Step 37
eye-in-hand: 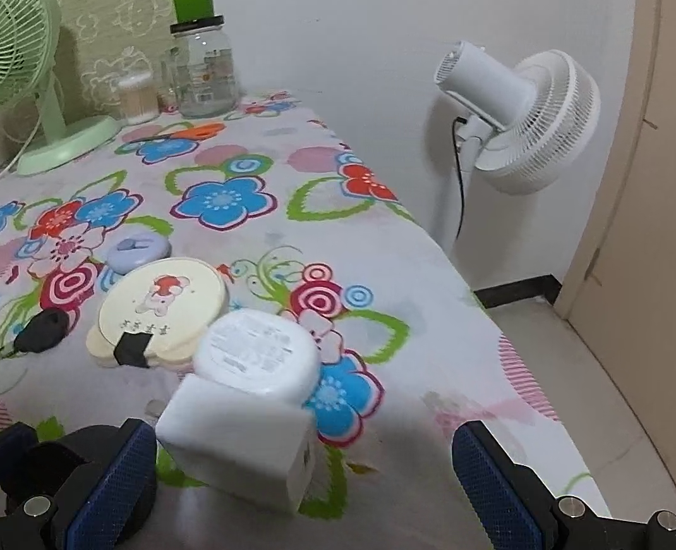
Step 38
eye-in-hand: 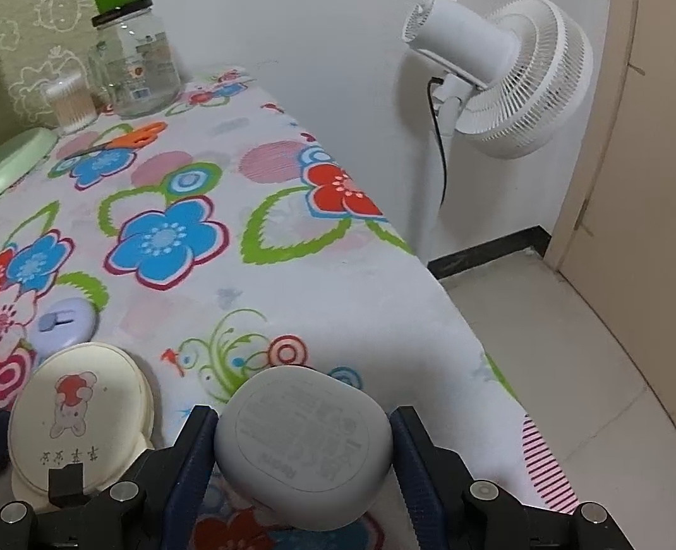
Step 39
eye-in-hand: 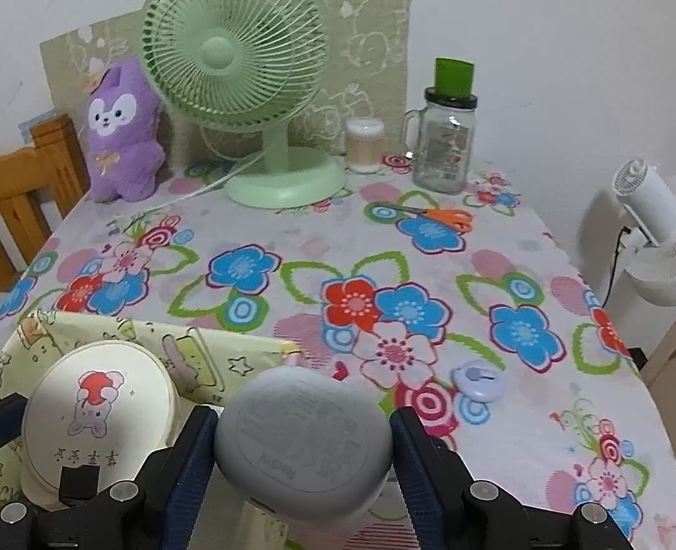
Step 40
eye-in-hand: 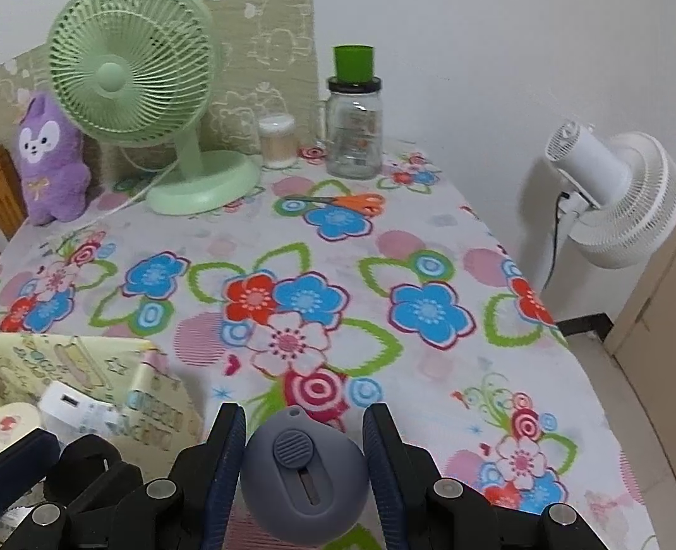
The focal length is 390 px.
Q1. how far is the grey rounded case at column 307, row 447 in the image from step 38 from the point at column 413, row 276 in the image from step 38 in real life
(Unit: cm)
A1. 11.5 cm

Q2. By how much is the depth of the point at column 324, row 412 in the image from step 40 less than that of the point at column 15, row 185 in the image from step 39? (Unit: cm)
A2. 26.4 cm

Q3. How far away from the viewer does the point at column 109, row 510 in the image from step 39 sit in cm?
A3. 6.0 cm

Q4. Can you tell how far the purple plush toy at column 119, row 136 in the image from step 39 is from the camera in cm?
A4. 47.6 cm

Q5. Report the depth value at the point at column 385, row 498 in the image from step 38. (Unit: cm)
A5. 12.0 cm

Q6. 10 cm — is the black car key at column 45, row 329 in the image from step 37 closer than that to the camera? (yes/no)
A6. No

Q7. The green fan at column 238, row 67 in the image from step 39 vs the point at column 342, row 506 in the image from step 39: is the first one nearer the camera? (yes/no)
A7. No

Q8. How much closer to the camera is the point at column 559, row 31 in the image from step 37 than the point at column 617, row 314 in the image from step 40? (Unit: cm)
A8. 52.5 cm

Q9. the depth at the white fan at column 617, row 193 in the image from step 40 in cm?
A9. 56.8 cm

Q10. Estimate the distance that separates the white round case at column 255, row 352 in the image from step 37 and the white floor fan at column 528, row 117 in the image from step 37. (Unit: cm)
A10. 59.6 cm

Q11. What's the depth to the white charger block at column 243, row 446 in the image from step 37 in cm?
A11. 10.1 cm

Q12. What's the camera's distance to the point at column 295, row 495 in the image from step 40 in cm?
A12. 9.8 cm

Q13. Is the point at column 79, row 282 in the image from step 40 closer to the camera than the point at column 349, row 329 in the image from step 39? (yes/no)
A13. No

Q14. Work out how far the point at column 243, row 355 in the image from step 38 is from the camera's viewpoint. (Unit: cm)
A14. 16.5 cm

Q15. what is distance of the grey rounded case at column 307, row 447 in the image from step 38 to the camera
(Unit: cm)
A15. 9.8 cm

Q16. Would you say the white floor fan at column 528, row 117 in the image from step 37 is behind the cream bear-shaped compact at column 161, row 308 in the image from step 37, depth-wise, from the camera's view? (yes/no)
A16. Yes

